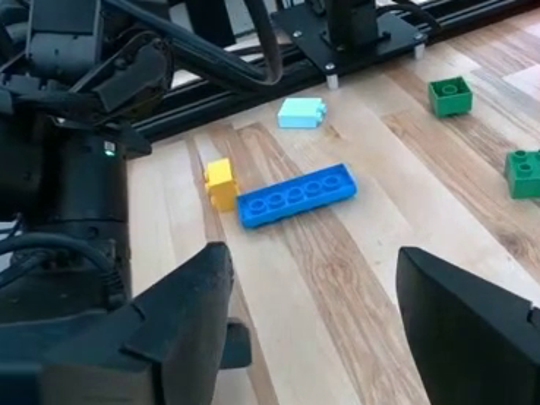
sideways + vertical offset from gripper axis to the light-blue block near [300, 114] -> 1.9 centimetres to the right, 4.8 centimetres down
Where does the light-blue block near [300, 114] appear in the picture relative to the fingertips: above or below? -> above
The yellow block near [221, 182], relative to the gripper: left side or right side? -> left
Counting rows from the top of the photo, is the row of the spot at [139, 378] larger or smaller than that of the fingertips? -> larger
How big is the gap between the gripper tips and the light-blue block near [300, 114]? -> about 37.8 centimetres
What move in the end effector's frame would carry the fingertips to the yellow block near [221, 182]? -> 5.1 centimetres to the left, 8.2 centimetres down, 27.3 centimetres forward
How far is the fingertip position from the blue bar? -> about 28.8 centimetres
